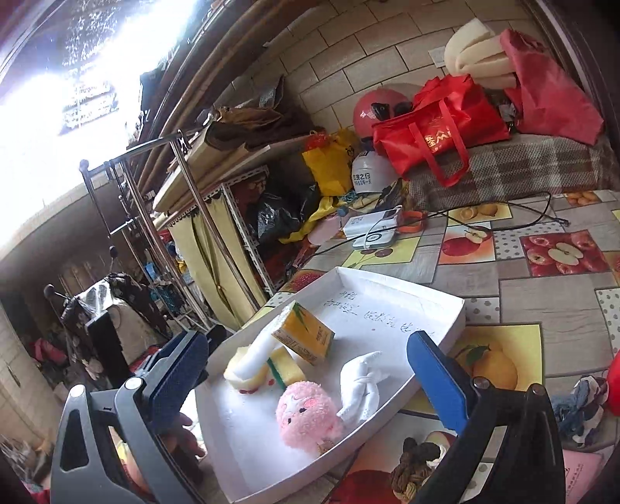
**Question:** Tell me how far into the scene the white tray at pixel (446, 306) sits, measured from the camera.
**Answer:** Approximately 23.6 centimeters.

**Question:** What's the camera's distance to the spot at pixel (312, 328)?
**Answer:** I'd say 29.0 centimeters.

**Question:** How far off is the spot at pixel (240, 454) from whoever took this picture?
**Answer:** Depth: 19.2 centimeters.

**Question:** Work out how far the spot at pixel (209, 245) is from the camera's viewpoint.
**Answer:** I'd estimate 136.6 centimeters.

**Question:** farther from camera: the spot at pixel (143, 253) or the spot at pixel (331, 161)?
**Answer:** The spot at pixel (143, 253), I'd say.

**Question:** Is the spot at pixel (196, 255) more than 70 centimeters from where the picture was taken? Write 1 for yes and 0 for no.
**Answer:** 1

